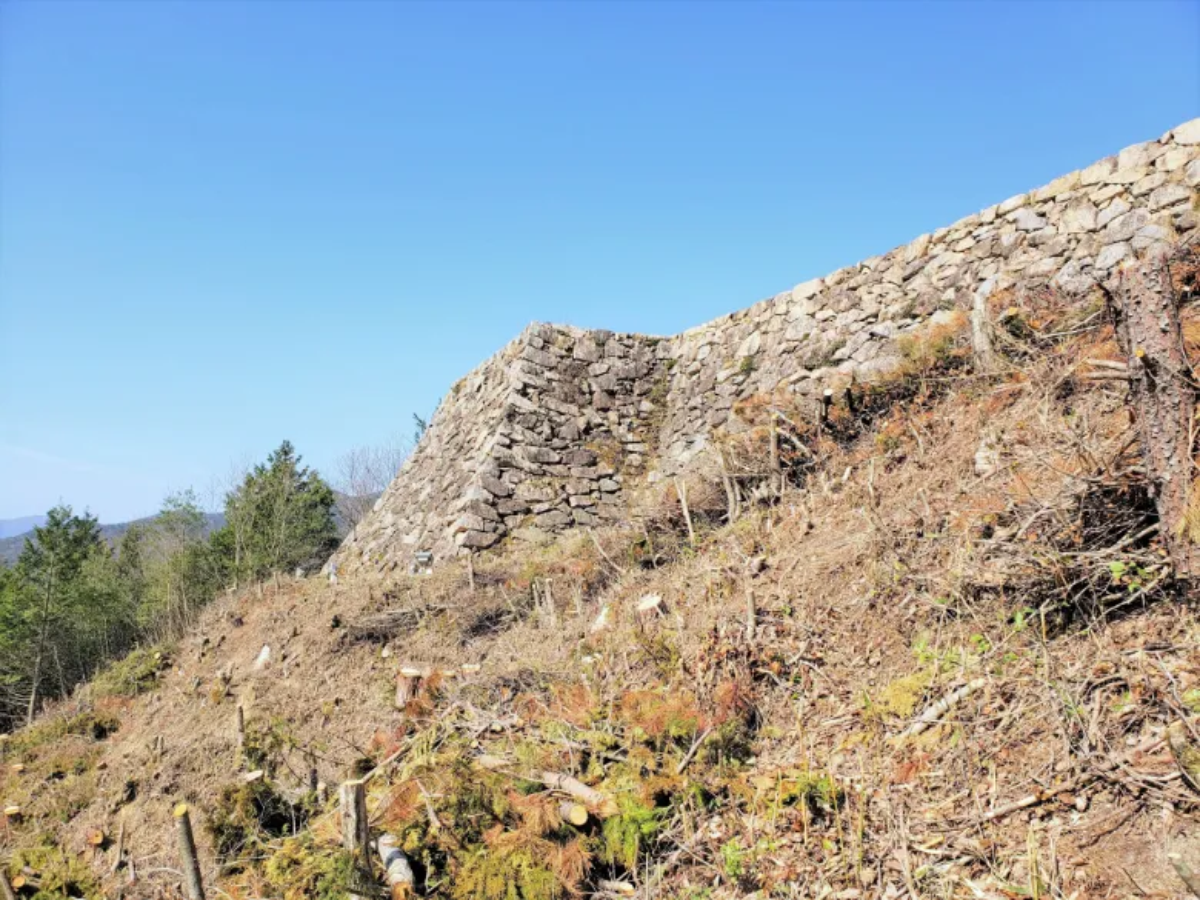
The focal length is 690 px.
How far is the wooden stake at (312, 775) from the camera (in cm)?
549.2
